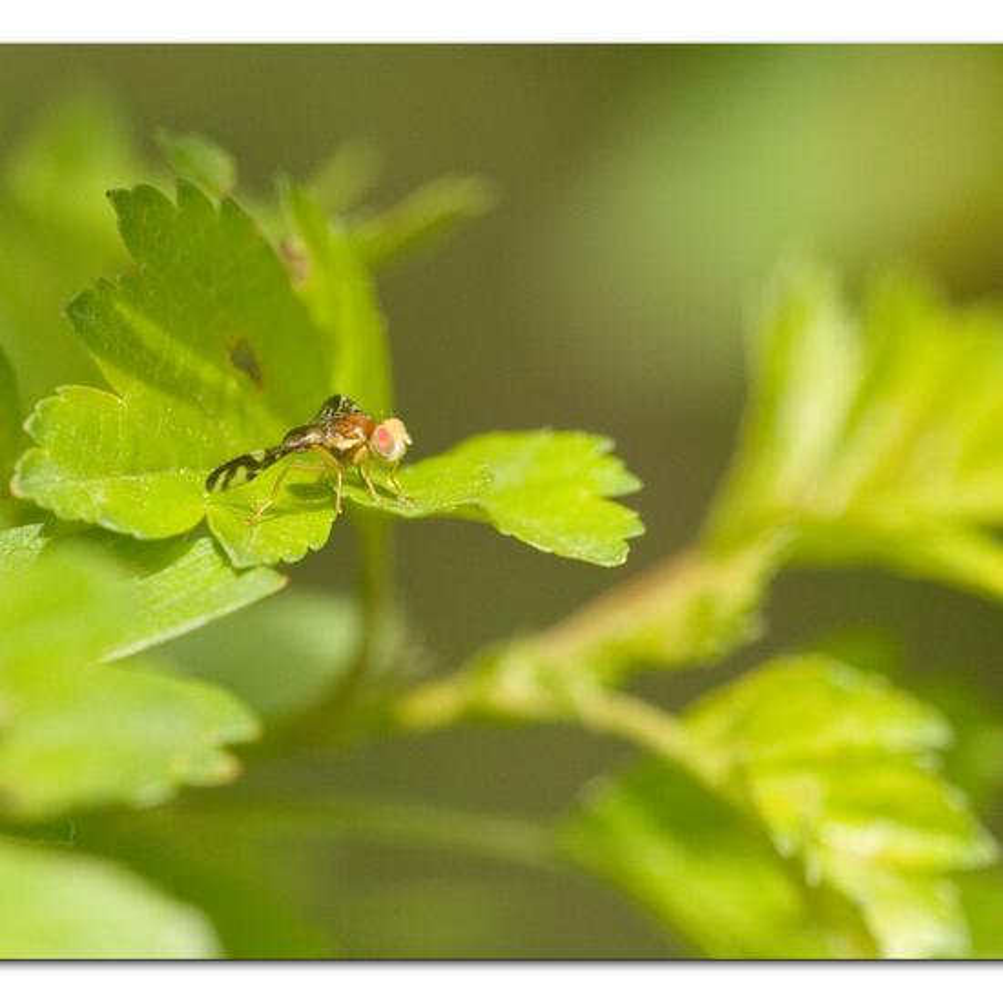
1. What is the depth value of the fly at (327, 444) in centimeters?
7.1
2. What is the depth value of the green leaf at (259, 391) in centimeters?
7.2
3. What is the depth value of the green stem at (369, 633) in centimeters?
8.0
